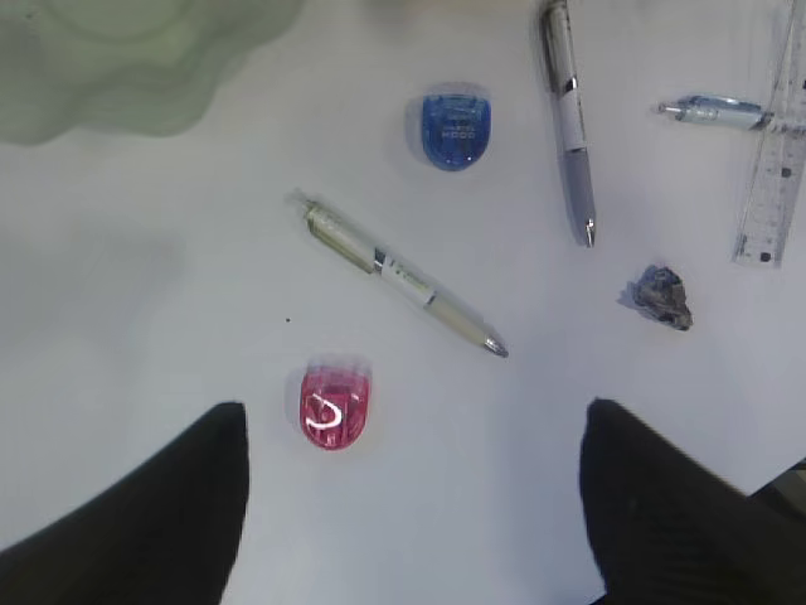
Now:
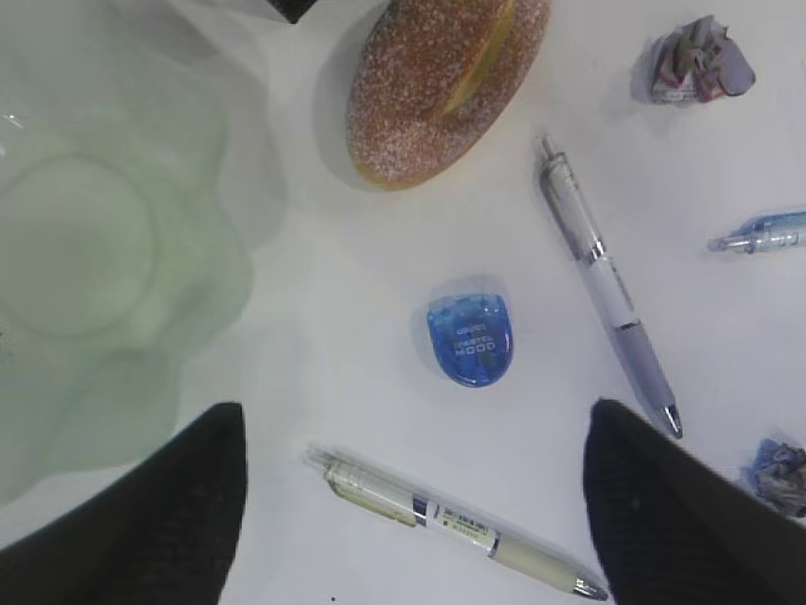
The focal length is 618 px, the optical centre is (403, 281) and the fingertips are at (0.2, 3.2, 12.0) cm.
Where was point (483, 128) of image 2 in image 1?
out of view
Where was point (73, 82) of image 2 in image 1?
out of view
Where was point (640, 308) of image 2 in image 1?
[590, 139]
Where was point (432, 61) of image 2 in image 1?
out of view
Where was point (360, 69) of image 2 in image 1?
out of view
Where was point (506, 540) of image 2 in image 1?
[441, 298]
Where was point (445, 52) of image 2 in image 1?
out of view
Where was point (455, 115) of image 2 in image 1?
out of view
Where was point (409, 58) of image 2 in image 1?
out of view
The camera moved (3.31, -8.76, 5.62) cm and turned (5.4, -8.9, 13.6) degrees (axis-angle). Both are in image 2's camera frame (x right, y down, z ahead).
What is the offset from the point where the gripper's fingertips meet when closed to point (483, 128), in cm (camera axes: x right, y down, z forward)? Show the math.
Same point in image 1: out of view, so can't triangulate
Estimated depth ≈ 26.1 cm
Right of the camera = (x - centre x) · depth / focal length = (483 - 403) · 26.1 / 618 = 3.4 cm
Down from the camera = (y - centre y) · depth / focal length = (128 - 281) · 26.1 / 618 = -6.5 cm
From the fingertips = (right, down, depth) - fingertips = (3.4, -6.5, 26.1) - (0.2, 3.2, 12.0) = (3.2, -9.7, 14.1) cm
Is that point where the fingertips would close? no
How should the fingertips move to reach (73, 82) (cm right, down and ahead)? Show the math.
Same point in image 1: out of view, so can't triangulate
Estimated depth ≈ 29.6 cm
Right of the camera ≈ -15.6 cm
Down from the camera ≈ -9.4 cm
From the fingertips = (right, down, depth) - fingertips = (-15.6, -9.4, 29.6) - (0.2, 3.2, 12.0) = (-15.8, -12.6, 17.6) cm
Is that point where the fingertips would close? no
